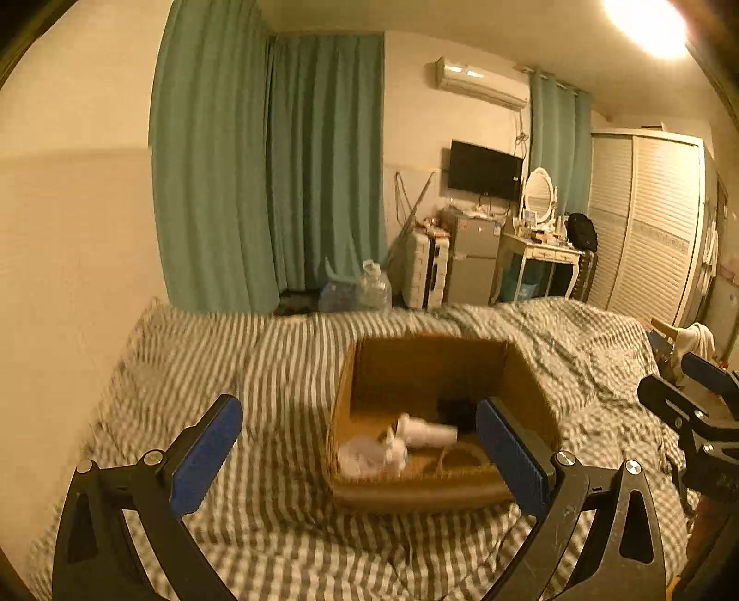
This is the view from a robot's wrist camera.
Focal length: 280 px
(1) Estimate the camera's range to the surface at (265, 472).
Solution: 34.5 centimeters.
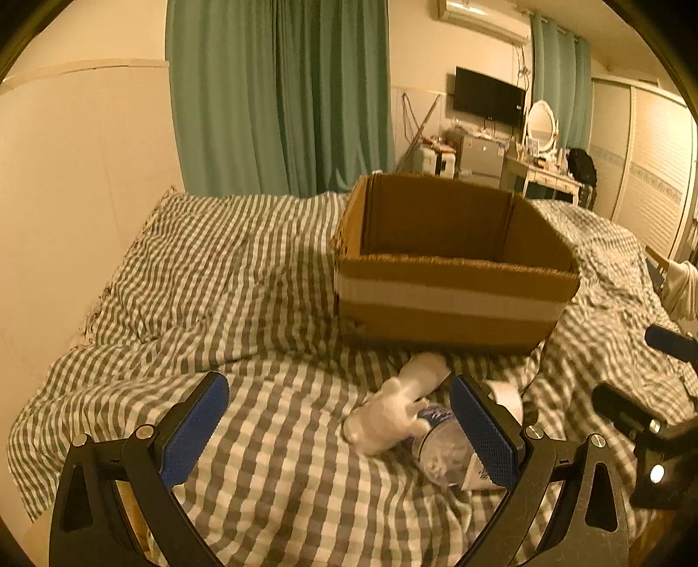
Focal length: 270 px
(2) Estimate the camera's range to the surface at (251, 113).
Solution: 126.2 centimeters.
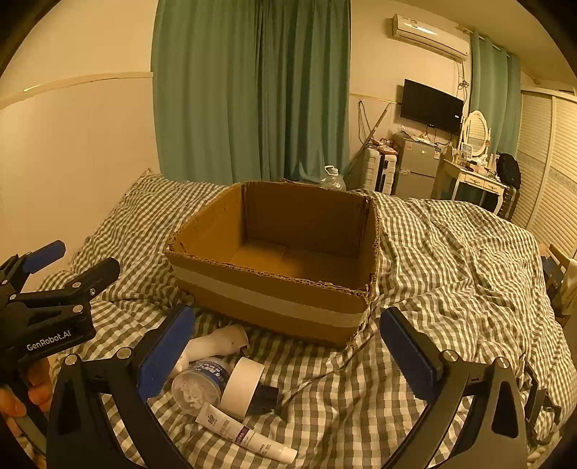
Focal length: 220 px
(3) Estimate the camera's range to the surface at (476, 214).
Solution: 56.6 centimeters.
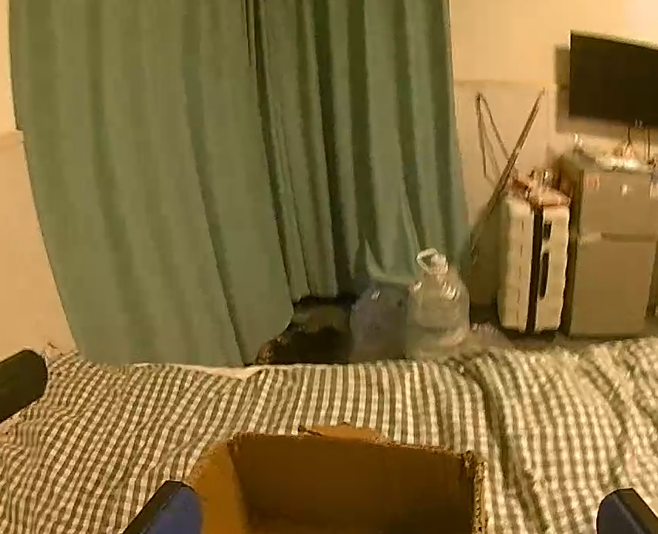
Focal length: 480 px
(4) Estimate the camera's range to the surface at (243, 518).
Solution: 48.3 centimeters.
